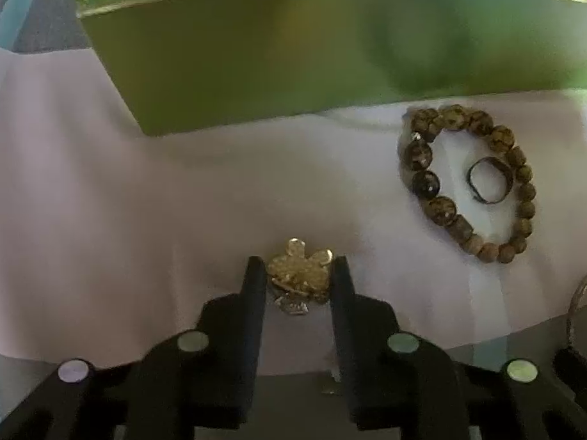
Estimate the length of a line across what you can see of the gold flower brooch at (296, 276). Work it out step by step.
Real span ≈ 2.6 cm
Opposite edges: (291, 314), (302, 240)
Apparent span = √((302 − 291)² + (314 − 240)²) = 75 px
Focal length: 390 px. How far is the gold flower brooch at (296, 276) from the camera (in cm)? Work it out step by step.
Distance = focal length × real span ÷ apparent span = 390 × 2.6 ÷ 75 = 13.5 cm
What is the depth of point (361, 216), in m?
0.142
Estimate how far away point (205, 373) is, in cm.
7.0
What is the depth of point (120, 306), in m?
0.122
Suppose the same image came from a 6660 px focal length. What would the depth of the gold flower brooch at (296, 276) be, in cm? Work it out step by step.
Distance = focal length × real span ÷ apparent span = 6660 × 2.6 ÷ 75 = 230.9 cm
